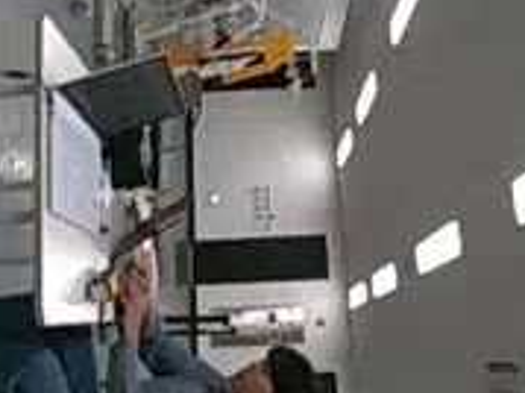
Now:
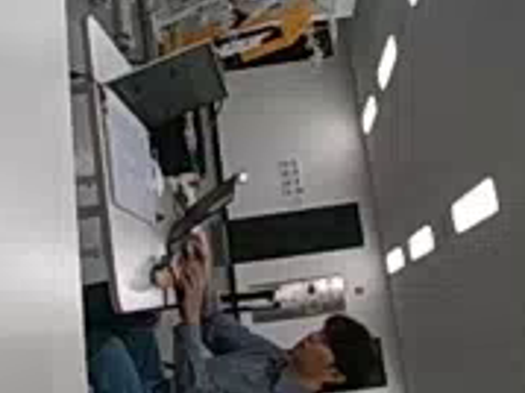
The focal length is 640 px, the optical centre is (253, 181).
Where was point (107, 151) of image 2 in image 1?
[48, 155]
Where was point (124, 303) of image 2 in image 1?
[48, 317]
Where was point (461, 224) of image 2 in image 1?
[424, 265]
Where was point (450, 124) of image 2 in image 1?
[421, 165]
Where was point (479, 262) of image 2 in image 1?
[438, 304]
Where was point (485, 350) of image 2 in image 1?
out of view
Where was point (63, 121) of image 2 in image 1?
out of view
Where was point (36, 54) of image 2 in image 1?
out of view
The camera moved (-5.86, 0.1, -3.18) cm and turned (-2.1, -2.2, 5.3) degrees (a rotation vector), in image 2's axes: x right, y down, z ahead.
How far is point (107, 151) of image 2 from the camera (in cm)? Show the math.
In image 1: (48, 155)
Lens distortion: small
Without the rotation = (48, 155) rotated by (2.1, 2.2, -5.3) degrees = (72, 150)
Disparity in x = 72 - 107 = -35 px
Pixels from centre = 72 - 253 = -181 px
Depth = (focal length * move right - pixels from centre * move ahead) / disparity = (640 * (-5.86) - (-181) * (-3.18)) / (-35) = (-3750.4 - 575.58) / (-35) = -4325.98 / (-35) = 123.6 cm
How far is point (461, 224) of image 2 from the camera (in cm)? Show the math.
In image 1: (424, 265)
Lens distortion: small
Without the rotation = (424, 265) rotated by (2.1, 2.2, -5.3) degrees = (456, 225)
Disparity in x = 456 - 461 = -5 px, too small to triangulate
Estimated depth: about 593.9 cm
